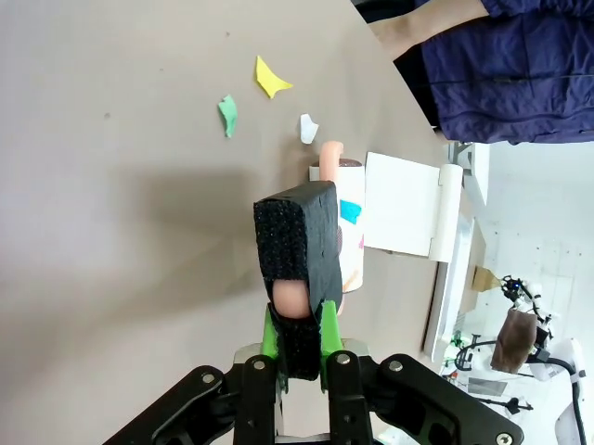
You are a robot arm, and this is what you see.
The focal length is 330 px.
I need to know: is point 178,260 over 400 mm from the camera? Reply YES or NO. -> NO
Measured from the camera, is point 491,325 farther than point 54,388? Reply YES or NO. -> YES
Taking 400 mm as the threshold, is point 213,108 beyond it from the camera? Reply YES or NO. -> NO
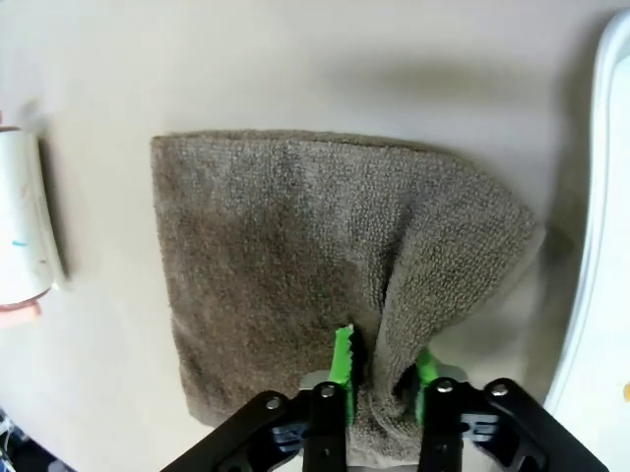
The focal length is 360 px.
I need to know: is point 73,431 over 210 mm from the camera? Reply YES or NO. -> YES
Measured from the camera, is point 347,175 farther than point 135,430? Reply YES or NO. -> NO
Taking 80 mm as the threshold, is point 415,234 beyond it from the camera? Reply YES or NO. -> YES
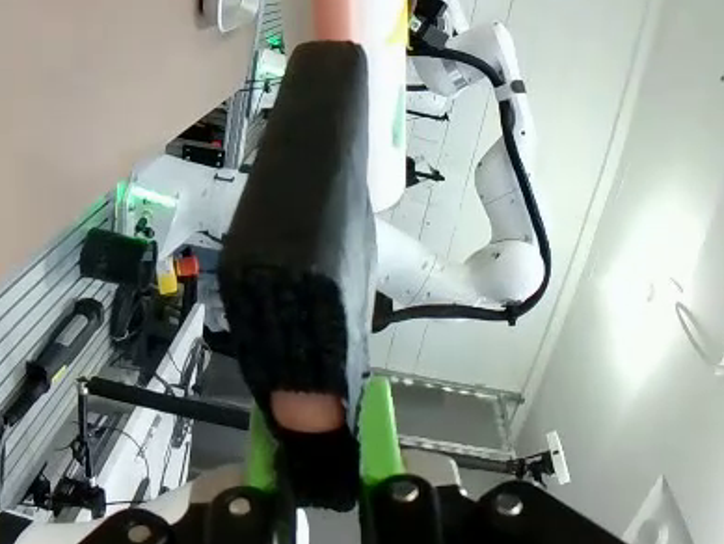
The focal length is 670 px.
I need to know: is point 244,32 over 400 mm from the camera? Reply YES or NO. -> YES
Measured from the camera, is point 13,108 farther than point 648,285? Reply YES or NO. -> NO
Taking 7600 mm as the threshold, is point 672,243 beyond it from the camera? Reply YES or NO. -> NO
